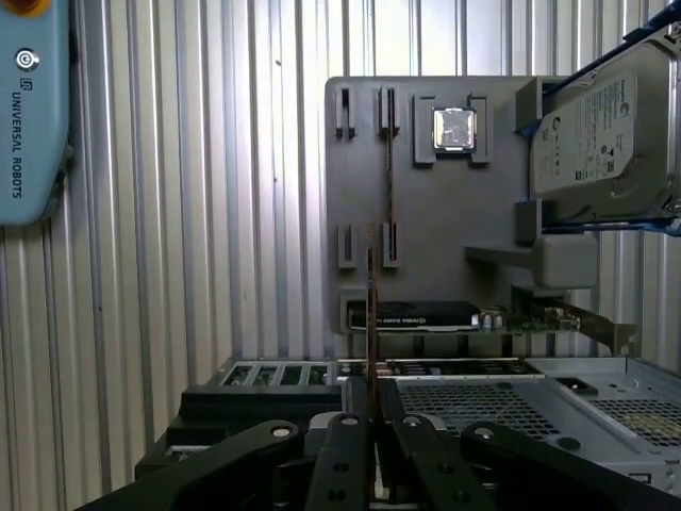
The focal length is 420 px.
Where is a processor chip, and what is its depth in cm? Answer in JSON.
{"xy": [454, 128], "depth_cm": 34.0}
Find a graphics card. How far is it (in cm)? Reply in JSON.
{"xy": [426, 315], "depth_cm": 28.9}
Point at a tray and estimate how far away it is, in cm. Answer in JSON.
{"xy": [426, 213], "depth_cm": 35.5}
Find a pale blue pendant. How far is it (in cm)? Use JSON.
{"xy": [32, 106], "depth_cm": 31.4}
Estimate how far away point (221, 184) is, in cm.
35.7
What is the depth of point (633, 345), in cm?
24.5
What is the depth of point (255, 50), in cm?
35.2
